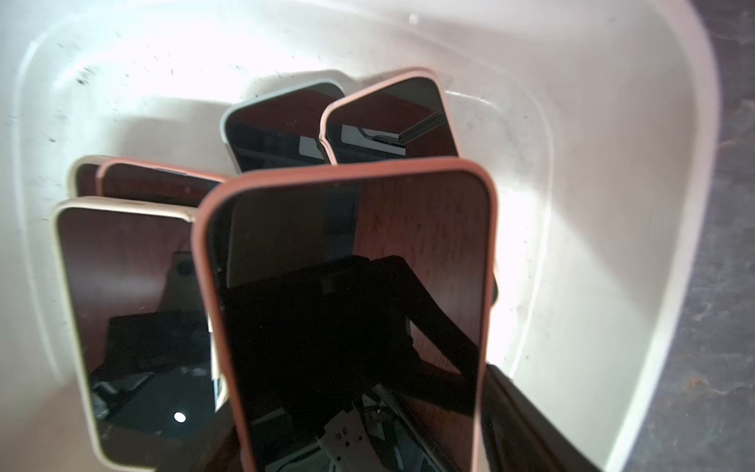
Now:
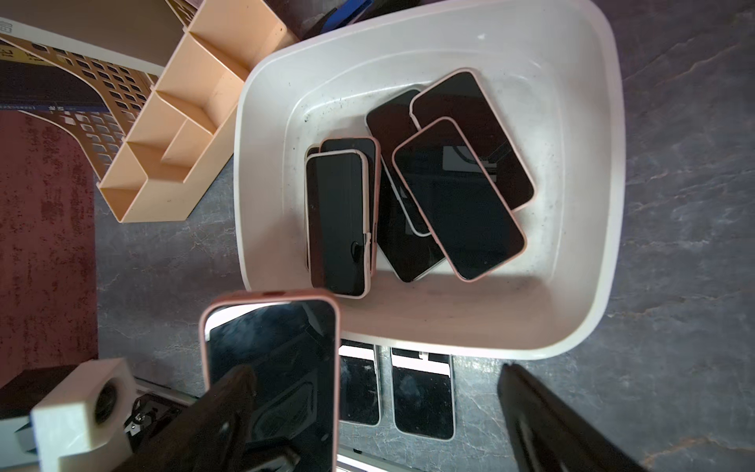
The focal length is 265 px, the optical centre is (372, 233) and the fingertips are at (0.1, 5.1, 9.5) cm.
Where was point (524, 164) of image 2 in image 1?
[495, 249]
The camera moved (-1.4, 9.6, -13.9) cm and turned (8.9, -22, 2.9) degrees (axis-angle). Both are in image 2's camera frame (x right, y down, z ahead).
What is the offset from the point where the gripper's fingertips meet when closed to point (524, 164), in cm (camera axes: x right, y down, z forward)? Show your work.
Match in image 1: (495, 249)
Lens distortion: small
Without the rotation = (495, 249) rotated by (-8.9, 22, -2.9) degrees = (663, 292)
Shift in x = 663 − 524 = 139 px
Pixels from centre = 663 − 372 = 291 px
Depth = (focal length × move right − pixels from centre × move ahead) ÷ shift = (265 × (-1.4) − 291 × (-13.9)) ÷ 139 = (-371 − (-4044.9)) ÷ 139 = 3673.9 ÷ 139 = 26.4 cm
Right of the camera ≈ 15.1 cm
Down from the camera ≈ -6.4 cm
From the fingertips = (right, down, depth) − fingertips = (15.1, -6.4, 26.4) − (0.1, 5.1, 9.5) = (15.0, -11.5, 16.9) cm
Would the fingertips close on that exact spot? no
